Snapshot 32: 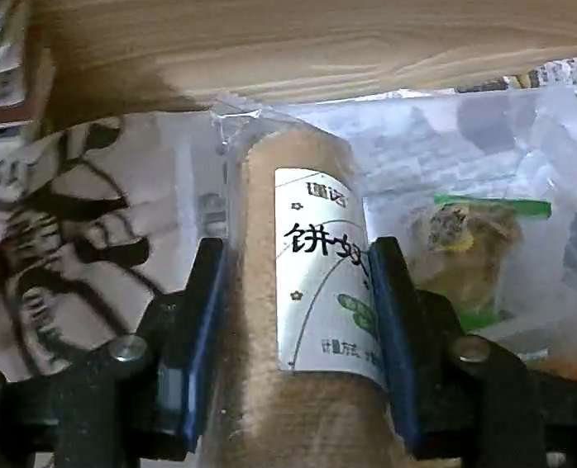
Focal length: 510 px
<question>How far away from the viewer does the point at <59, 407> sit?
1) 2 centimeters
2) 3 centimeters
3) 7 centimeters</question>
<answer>3</answer>
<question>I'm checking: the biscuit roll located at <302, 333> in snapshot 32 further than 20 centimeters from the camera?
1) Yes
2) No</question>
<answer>2</answer>
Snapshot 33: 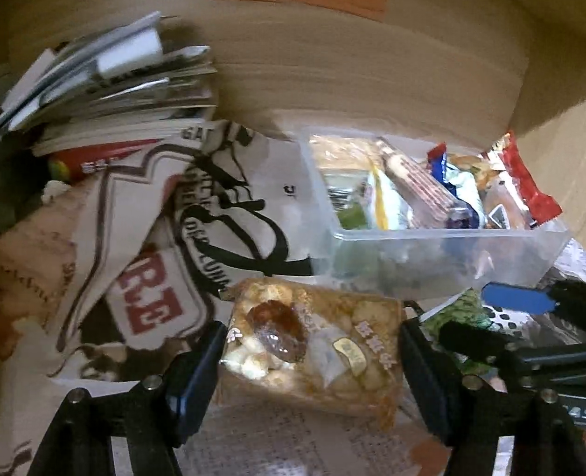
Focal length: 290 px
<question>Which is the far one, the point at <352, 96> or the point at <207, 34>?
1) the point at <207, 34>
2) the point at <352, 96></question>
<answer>2</answer>
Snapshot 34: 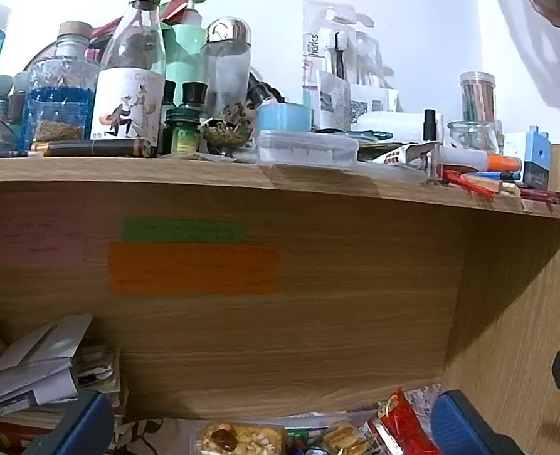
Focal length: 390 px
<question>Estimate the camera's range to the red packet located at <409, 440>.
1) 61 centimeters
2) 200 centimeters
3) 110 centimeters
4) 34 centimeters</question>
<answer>4</answer>
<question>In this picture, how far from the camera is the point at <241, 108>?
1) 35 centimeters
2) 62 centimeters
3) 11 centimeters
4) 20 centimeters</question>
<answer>1</answer>
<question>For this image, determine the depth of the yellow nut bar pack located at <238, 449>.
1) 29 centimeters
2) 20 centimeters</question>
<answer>1</answer>
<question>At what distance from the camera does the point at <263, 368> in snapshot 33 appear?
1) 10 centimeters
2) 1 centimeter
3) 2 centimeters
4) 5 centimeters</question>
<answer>1</answer>
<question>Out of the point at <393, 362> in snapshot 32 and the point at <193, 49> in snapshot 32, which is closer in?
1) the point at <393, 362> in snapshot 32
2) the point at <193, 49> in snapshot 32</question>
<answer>1</answer>
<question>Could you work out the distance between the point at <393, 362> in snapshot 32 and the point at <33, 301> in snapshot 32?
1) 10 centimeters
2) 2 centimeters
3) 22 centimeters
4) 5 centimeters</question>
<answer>3</answer>
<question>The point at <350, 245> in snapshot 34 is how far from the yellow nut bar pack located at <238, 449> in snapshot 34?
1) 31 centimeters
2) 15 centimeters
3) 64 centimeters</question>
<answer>1</answer>
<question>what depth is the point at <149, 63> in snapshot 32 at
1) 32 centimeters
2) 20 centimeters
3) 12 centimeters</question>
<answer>1</answer>
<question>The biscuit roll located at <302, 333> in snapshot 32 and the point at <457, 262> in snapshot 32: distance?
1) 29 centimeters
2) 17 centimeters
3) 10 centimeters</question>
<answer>2</answer>
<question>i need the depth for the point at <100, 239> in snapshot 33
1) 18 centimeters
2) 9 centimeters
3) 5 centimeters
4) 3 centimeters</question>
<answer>1</answer>
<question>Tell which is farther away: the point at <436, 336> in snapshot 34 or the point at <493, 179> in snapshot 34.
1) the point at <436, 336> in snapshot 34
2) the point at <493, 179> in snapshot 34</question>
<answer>1</answer>
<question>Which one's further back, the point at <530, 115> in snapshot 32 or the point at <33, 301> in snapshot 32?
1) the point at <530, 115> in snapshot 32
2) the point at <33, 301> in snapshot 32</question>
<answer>1</answer>
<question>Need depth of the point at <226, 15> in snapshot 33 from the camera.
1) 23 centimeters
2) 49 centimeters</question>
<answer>1</answer>
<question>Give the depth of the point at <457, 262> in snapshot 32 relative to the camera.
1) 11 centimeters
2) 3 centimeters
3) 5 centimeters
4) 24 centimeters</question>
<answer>4</answer>
